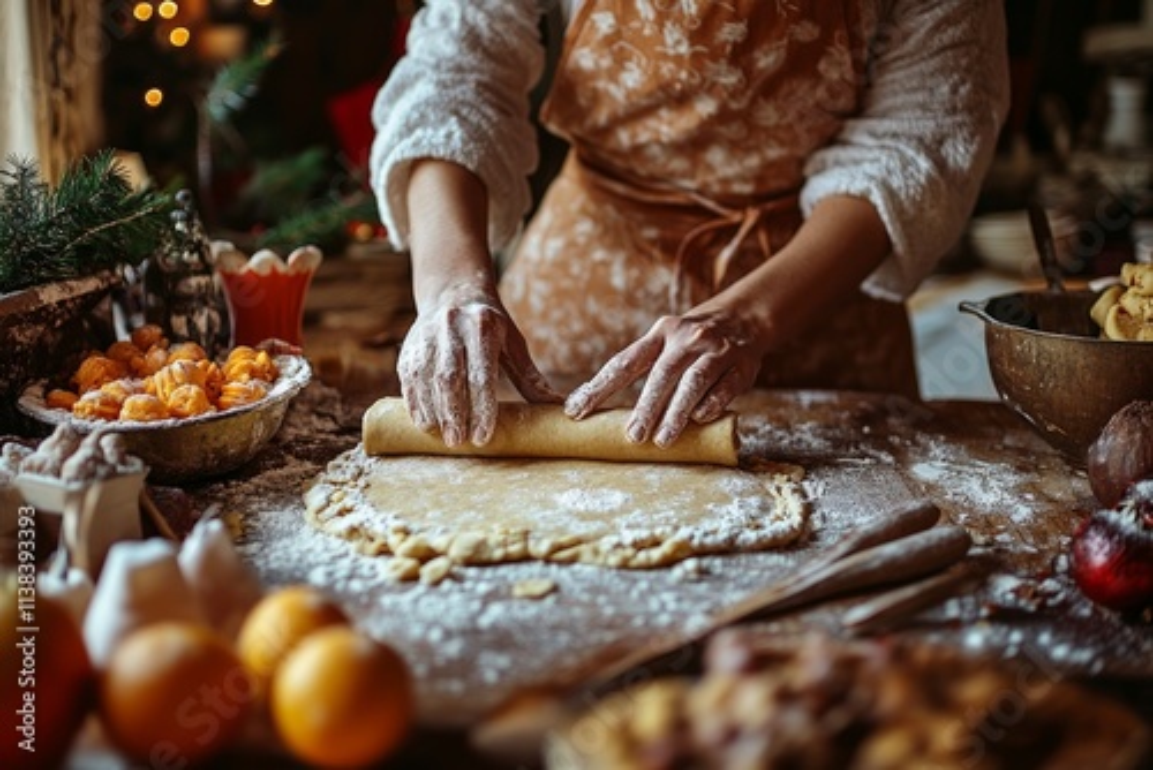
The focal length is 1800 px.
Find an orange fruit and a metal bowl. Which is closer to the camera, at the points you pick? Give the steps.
Orange fruit: at (282, 625), depth ≈ 106.2 cm
Metal bowl: at (192, 432), depth ≈ 137.4 cm
Compare the depths: 106.2 < 137.4
Answer: orange fruit
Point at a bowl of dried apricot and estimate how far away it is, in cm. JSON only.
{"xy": [174, 402], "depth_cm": 138.3}
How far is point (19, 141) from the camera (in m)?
1.82
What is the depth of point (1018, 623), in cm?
118.7
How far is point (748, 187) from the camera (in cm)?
169.8
